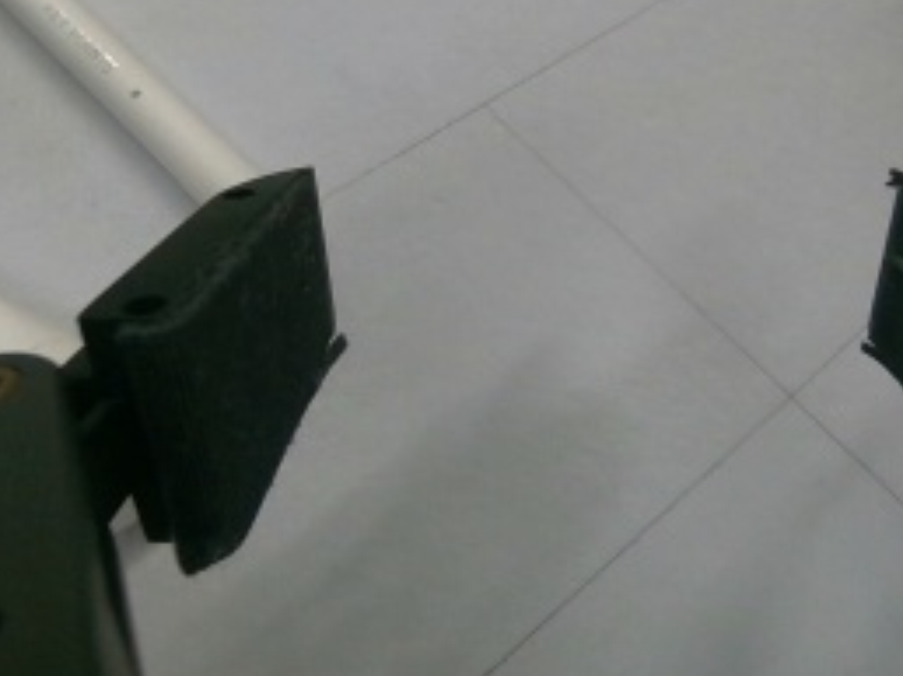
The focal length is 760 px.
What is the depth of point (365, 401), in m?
0.14
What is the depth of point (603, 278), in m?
0.15
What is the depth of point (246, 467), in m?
0.08
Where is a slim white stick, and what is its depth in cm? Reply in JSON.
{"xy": [169, 127], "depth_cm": 15.4}
